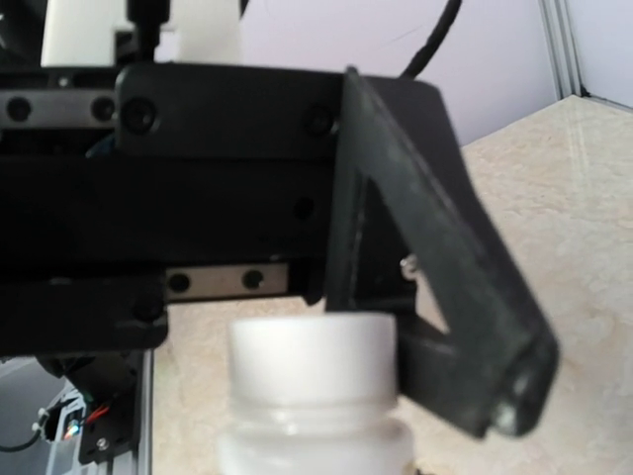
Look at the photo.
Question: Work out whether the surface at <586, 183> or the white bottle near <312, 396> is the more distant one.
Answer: surface at <586, 183>

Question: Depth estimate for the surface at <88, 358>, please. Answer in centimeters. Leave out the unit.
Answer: 49.4

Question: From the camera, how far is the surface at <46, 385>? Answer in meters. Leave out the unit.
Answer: 0.613

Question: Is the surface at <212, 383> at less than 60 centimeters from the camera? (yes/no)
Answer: yes

